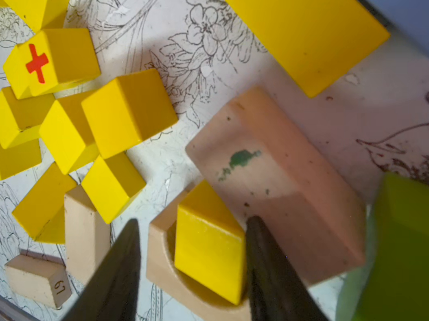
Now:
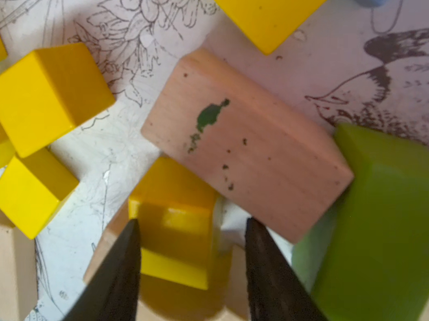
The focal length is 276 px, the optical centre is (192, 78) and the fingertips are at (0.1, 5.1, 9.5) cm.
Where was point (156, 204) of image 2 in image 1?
[198, 219]
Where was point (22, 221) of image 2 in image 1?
[102, 208]
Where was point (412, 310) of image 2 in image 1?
out of view
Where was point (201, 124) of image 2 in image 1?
[233, 163]
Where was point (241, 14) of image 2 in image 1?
[287, 59]
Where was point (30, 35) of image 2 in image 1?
[117, 59]
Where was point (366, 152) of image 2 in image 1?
[398, 215]
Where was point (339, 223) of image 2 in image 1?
[369, 279]
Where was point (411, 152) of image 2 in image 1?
out of view
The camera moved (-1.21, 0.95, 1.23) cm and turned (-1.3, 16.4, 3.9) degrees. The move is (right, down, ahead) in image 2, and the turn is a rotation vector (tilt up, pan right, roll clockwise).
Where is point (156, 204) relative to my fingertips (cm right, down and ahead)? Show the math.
Match in image 1: (198, 219)
Lens distortion: small
With the camera's turn undone = (198, 219) rotated by (1.3, -16.4, -3.9) degrees = (127, 217)
Parallax in x = 127 - 156 = -29 px
Pixels from centre = 127 - 192 = -65 px
Depth = (focal length * move right - pixels from centre * move ahead) / parallax = (276 * (-1.21) - (-65) * 1.23) / (-29) = (-333.96 - (-79.95)) / (-29) = -254.01 / (-29) = 8.8 cm
Right of the camera ~ -1.2 cm
Down from the camera ~ 3.7 cm
Offset = (right, down, depth) - fingertips = (-1.2, 3.7, 8.8) - (0.1, 5.1, 9.5) = (-1.3, -1.4, -0.7) cm
Would the fingertips close on that exact spot? maybe
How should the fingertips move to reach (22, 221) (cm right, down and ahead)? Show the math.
Match in image 1: (102, 208)
Lens distortion: small
With the camera's turn undone = (102, 208) rotated by (1.3, -16.4, -3.9) degrees = (15, 228)
Parallax in x = 15 - 22 = -7 px, too small to triangulate
Depth ~ 13.3 cm
Right of the camera ~ -8.2 cm
Down from the camera ~ 6.5 cm
Offset = (right, down, depth) - fingertips = (-8.2, 6.5, 13.3) - (0.1, 5.1, 9.5) = (-8.3, 1.4, 3.8) cm
Would the fingertips close on that exact spot? no
